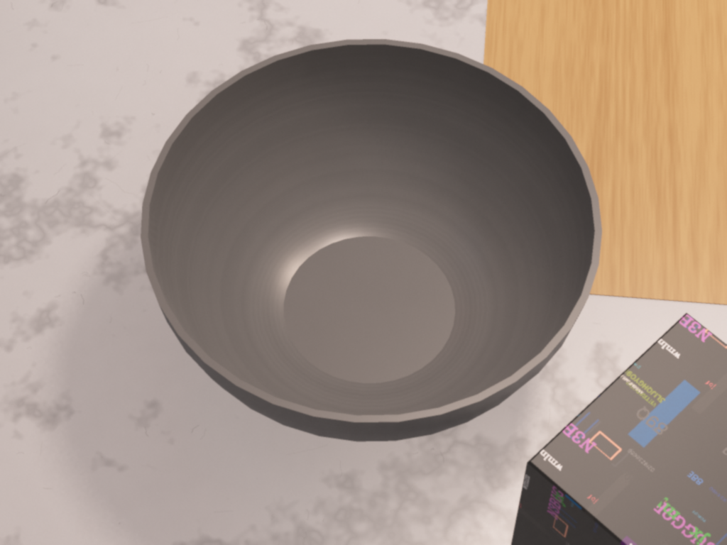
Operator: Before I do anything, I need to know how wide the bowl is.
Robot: Around 18.6 centimeters, I'd say.
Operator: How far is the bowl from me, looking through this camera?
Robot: Somewhere near 81.4 centimeters.
